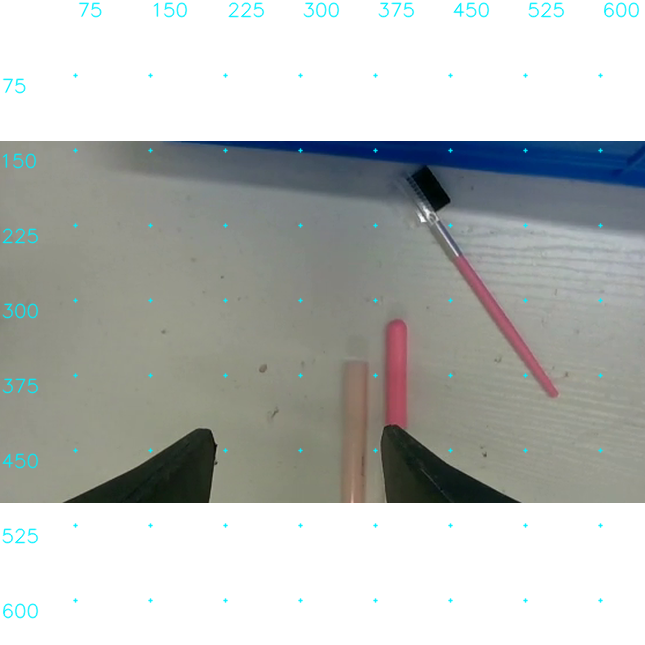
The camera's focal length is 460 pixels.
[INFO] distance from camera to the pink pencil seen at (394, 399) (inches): 9.6
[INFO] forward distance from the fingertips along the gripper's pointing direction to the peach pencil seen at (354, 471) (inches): 1.7
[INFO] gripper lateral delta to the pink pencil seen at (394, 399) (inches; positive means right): +1.9
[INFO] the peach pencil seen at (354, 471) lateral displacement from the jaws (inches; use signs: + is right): +1.1
